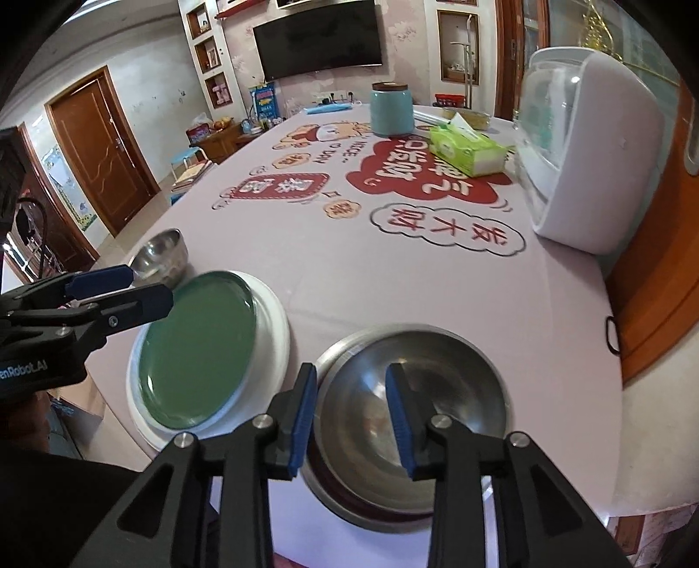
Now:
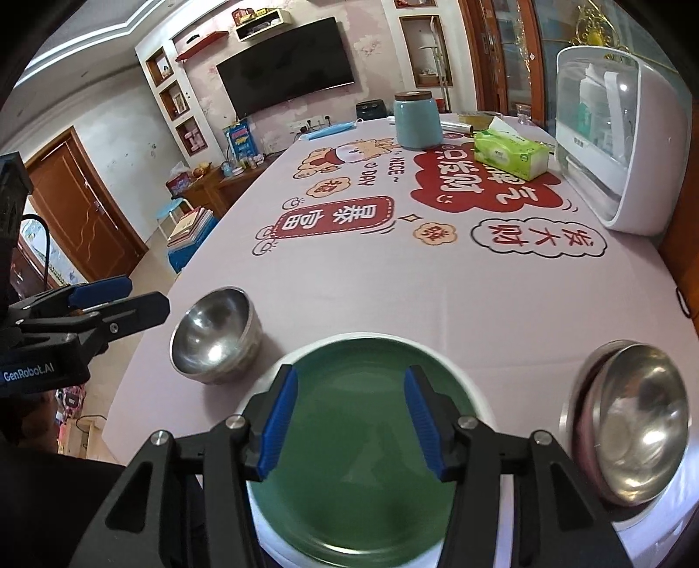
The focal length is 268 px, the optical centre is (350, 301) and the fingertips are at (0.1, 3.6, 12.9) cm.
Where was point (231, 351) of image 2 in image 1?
[156, 269]
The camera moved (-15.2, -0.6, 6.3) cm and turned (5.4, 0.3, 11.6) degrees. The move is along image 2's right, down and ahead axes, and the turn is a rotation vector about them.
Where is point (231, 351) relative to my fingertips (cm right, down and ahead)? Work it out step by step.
Match in image 1: (156, 269)
Lens distortion: too large to triangulate
Depth by eye ≈ 22.0 cm
Right of the camera ≈ -10.7 cm
Down from the camera ≈ 4.4 cm
Offset = (right, down, depth) − fingertips = (-10.7, 4.4, 22.0) − (0.1, 3.6, 12.9) = (-10.8, 0.8, 9.1) cm
Between the fingers? no
